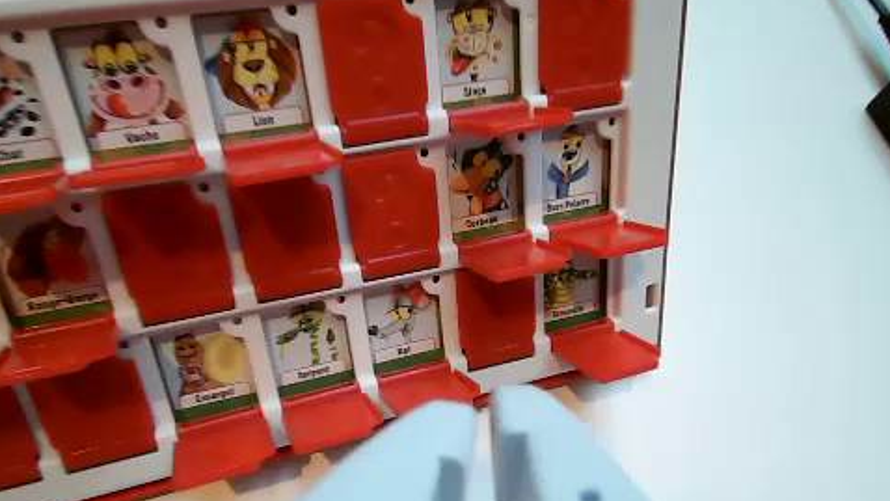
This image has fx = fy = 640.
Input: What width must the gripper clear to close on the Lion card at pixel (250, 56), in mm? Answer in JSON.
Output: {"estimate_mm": 24}
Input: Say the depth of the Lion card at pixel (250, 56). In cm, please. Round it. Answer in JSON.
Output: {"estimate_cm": 17}
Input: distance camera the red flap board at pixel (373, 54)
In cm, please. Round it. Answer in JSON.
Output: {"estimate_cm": 17}
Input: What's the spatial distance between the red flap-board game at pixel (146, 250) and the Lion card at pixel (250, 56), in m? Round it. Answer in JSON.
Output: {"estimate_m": 0.06}
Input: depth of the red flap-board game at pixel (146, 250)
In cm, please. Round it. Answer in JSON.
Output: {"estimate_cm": 17}
